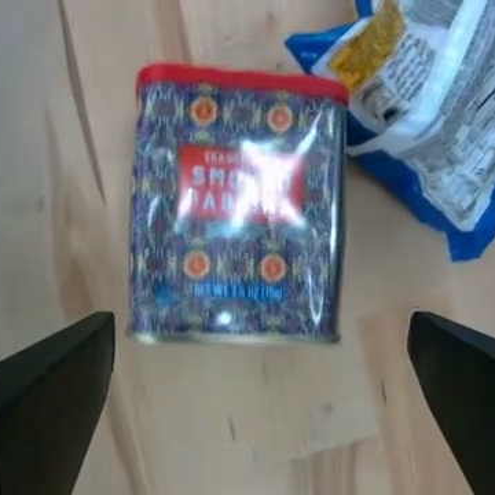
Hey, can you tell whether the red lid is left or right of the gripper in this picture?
Left

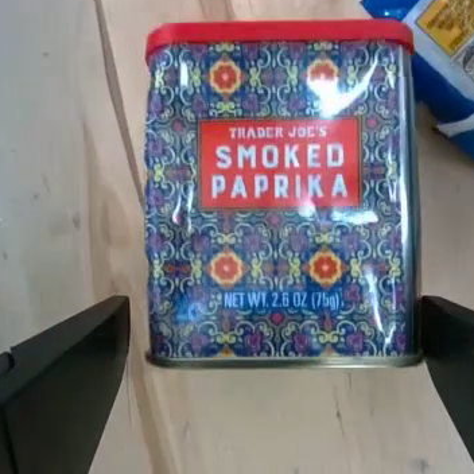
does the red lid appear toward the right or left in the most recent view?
Right

